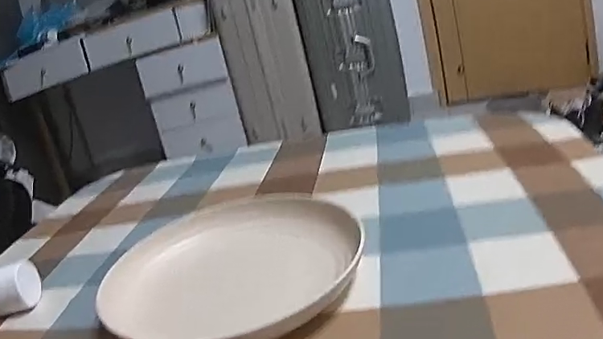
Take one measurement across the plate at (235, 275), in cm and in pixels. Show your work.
True size: about 19.5 cm
Opposite edges: (98, 317), (363, 237)
Apparent size = sqrt((363 - 98)^2 + (317 - 237)^2) = 277 px
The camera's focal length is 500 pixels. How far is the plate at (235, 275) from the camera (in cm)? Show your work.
Depth = focal length * true size / apparent size = 500 * 19.5 / 277 = 35.2 cm
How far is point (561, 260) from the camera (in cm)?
29.6
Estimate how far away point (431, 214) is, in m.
0.399
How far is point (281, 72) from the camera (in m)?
1.819
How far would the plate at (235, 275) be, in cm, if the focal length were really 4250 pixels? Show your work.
Depth = focal length * true size / apparent size = 4250 * 19.5 / 277 = 299.2 cm
